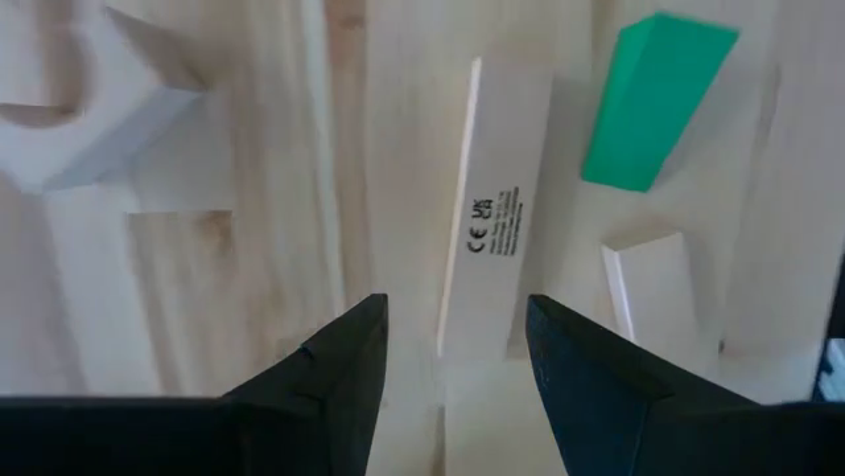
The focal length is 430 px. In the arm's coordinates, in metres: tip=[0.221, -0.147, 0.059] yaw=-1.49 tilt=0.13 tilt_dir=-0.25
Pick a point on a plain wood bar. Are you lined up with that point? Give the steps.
Plain wood bar: pixel (491, 251)
Going straight down, the gripper lands at: (440, 242)
Error right in the image ≈ 0.023 m
Error up in the image ≈ -0.004 m
Image right, in the arm's axes = (cos(yaw), sin(yaw)) = (cos(-1.49), sin(-1.49)) = (0.081, -0.997)
Image up, in the arm's axes = (-sin(yaw), cos(yaw)) = (0.997, 0.081)
Move = error right × image right + error up × image up = 0.023 × (0.081, -0.997) + (-0.004) × (0.997, 0.081) = (-0.002, -0.023) m
New position = tip + move = (0.221, -0.147) + (-0.002, -0.023) = (0.219, -0.170) m
Length of the move = √((-0.002)² + (-0.023)²) = 0.023 m
Lined up (within 0.02 m)? 0.023 ≥ 0.02, so no
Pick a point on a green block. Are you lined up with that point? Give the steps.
Green block: pixel (655, 98)
Going straight down, the gripper lands at: (440, 242)
Error right in the image ≈ 0.080 m
Error up in the image ≈ 0.060 m
Image right, in the arm's axes = (cos(yaw), sin(yaw)) = (cos(-1.49), sin(-1.49)) = (0.081, -0.997)
Image up, in the arm's axes = (-sin(yaw), cos(yaw)) = (0.997, 0.081)
Move = error right × image right + error up × image up = 0.080 × (0.081, -0.997) + 0.060 × (0.997, 0.081) = (0.066, -0.075) m
New position = tip + move = (0.221, -0.147) + (0.066, -0.075) = (0.287, -0.222) m
Length of the move = √(0.066² + (-0.075)²) = 0.100 m
Lined up (within 0.02 m)? 0.100 ≥ 0.02, so no
